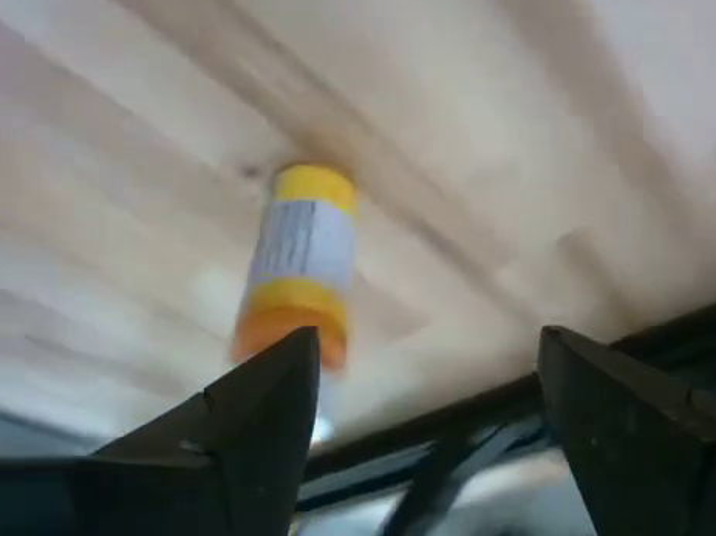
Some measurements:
<question>what is distance of the point at <554, 298> to the camera</question>
<answer>Its depth is about 24.4 cm.</answer>
<question>The point at <542, 221> and the point at <235, 179>: distance?</question>
<answer>Just about 12.5 cm.</answer>
<question>what depth is the point at <542, 221> at</question>
<answer>Close to 20.5 cm.</answer>
<question>please estimate depth for the point at <95, 213></question>
<answer>Approximately 21.6 cm.</answer>
<question>If I'm looking through this camera, how far away is the point at <387, 149>?</question>
<answer>The camera is 18.3 cm from the point at <387, 149>.</answer>
